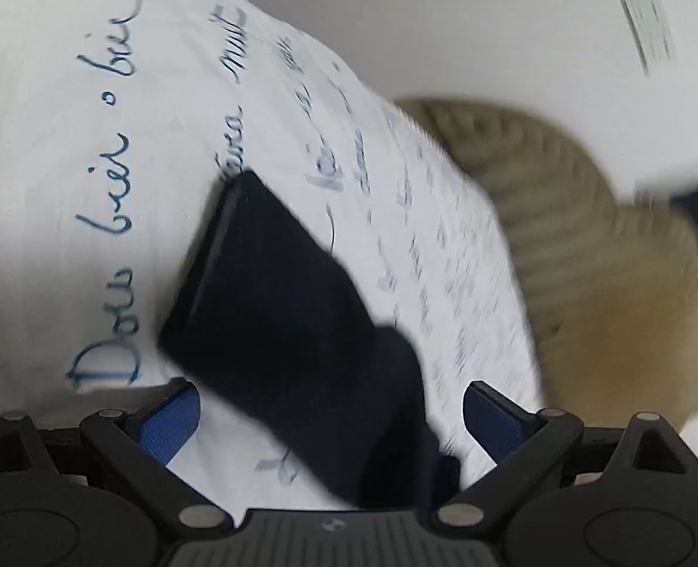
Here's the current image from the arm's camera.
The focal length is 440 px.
The estimated distance from the surface at column 659, row 293 to the surface at column 208, row 405 is 48.7 inches.
From the lens, the surface at column 184, row 53 is about 5.5 inches away.
distance from the surface at column 184, row 53 to the surface at column 238, row 272 is roughly 3.4 inches
